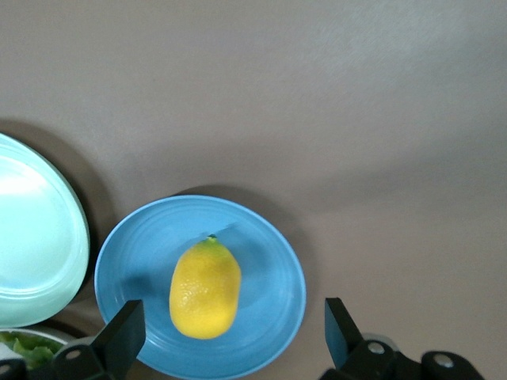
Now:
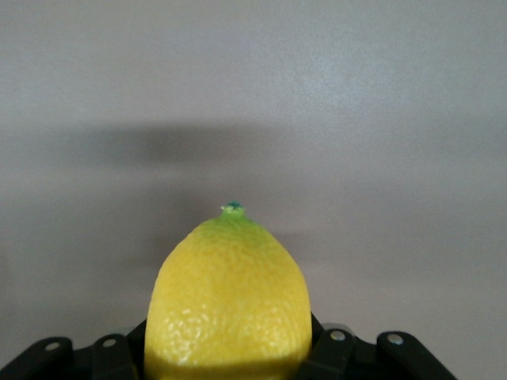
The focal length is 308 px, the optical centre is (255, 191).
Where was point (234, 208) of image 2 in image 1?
moved
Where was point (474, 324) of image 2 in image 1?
out of view
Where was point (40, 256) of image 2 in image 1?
[379, 198]
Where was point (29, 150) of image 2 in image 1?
[367, 99]
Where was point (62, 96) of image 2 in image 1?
[395, 38]
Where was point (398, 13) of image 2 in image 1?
out of view
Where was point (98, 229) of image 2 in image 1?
[433, 156]
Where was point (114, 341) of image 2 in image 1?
on the gripper
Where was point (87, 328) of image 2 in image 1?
[425, 257]
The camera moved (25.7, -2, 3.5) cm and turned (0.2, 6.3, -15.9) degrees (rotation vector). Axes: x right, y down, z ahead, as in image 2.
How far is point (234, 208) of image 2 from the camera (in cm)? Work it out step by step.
Same point in image 1: it moved, so can't triangulate
Depth by eye ≈ 12.8 cm
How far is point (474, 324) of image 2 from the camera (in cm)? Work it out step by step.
Same point in image 1: out of view, so can't triangulate
Depth by eye ≈ 26.8 cm
